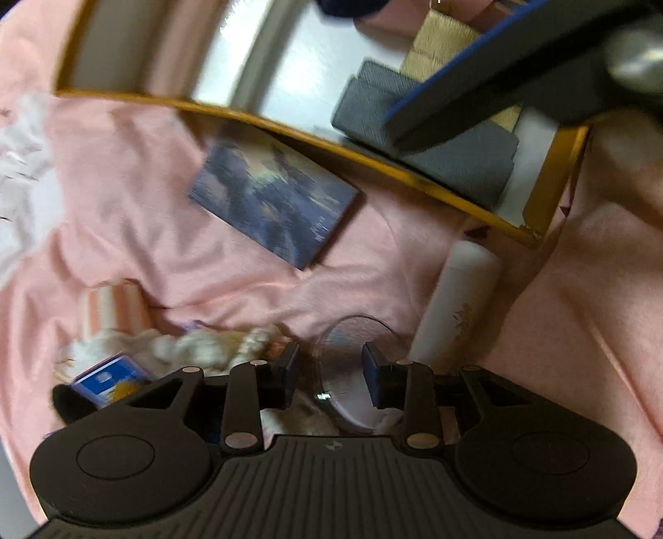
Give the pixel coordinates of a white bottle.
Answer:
(456, 307)

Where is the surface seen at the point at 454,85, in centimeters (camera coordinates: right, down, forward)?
(2.5, -3.8, 5.0)

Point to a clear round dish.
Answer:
(352, 353)

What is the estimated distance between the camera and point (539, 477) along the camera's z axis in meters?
0.04

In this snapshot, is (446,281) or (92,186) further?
(92,186)

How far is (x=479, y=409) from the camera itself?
6.6 cm

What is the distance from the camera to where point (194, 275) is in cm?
19.3

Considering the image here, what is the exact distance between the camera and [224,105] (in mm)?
167

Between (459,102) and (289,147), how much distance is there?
0.12 meters

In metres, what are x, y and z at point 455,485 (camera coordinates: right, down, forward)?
(0.023, 0.040, 0.045)

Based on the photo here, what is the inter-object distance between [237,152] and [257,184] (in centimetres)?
2.5

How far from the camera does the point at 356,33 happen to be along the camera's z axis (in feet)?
0.49

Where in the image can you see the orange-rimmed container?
(373, 160)

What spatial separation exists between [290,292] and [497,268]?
0.376ft

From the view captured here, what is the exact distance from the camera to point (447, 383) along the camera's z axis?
8.7 cm

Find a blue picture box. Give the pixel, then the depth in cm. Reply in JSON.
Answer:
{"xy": [273, 199], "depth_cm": 16.6}

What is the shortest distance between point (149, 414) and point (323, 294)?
12.3cm

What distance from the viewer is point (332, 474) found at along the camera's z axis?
0.05 metres

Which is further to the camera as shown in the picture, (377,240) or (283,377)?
(377,240)

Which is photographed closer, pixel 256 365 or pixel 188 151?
pixel 256 365

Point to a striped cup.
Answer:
(111, 307)

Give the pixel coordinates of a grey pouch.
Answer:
[471, 160]

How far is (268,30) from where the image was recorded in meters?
0.16
